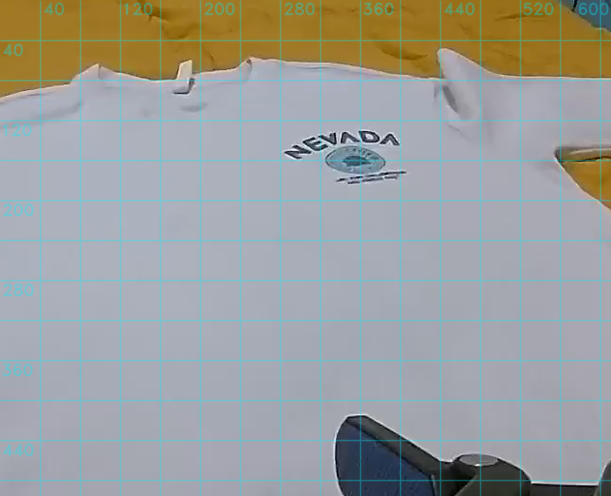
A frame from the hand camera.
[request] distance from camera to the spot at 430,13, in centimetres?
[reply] Maybe 91.8 centimeters.
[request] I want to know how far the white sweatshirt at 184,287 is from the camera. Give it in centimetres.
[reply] Roughly 38.5 centimeters from the viewpoint.
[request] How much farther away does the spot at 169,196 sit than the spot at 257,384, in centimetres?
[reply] Roughly 16.6 centimeters.
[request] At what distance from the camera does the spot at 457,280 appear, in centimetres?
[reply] Maybe 41.2 centimeters.
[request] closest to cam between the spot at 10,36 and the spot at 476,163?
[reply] The spot at 476,163 sits closer.
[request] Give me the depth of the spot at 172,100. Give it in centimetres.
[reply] Depth: 64.0 centimeters.
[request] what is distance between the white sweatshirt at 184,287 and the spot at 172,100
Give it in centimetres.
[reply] 30.6 centimeters or so.
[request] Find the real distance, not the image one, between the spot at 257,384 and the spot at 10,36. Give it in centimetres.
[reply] Estimated: 65.2 centimeters.
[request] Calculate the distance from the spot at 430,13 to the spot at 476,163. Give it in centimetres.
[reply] Roughly 43.6 centimeters in a straight line.
